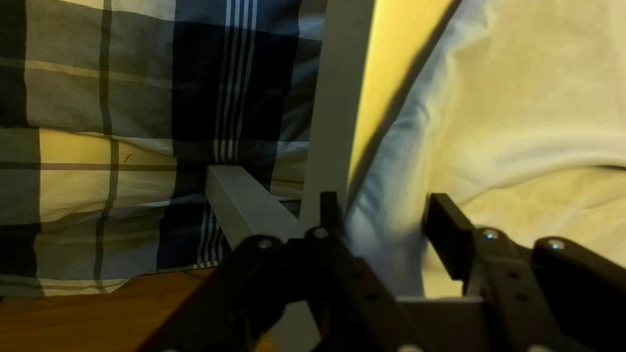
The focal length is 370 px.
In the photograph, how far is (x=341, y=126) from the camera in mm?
167

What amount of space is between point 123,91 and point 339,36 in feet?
1.235

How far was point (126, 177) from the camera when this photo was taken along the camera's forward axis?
1.647 feet

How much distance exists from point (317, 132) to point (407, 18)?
0.218 ft

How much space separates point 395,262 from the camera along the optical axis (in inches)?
5.92

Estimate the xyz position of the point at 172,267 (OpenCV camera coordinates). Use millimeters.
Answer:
(-213, 140, 562)

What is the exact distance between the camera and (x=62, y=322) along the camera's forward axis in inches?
44.21

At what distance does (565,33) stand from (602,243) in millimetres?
114

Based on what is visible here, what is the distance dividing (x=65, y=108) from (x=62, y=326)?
3.252 feet

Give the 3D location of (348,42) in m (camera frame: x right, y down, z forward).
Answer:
(0.016, -0.060, 0.165)

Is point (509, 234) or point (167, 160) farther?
point (167, 160)

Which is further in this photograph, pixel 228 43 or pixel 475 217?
pixel 228 43

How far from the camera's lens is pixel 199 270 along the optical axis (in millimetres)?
1255

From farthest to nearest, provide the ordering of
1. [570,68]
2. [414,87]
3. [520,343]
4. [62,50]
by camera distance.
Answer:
[62,50] → [570,68] → [414,87] → [520,343]

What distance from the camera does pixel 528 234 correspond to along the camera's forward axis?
0.190m

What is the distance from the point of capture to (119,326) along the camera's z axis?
3.918 feet

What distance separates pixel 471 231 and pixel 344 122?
0.069m

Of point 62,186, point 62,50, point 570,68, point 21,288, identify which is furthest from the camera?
point 21,288

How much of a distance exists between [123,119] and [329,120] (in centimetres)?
38.5

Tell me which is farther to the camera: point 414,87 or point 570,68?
point 570,68

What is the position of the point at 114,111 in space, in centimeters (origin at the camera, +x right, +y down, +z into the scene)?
(-24.7, -8.1, 46.1)

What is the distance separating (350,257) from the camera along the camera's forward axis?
105 millimetres

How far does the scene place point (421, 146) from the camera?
0.461ft
